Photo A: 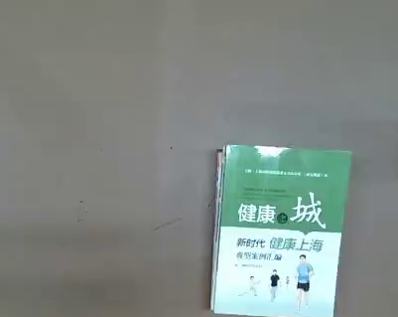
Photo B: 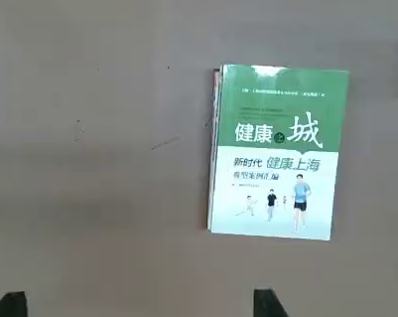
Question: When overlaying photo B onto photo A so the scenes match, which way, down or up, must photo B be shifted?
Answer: Down.

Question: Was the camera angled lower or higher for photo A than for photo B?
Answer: Higher.

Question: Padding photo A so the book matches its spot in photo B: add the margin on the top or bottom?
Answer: Bottom.

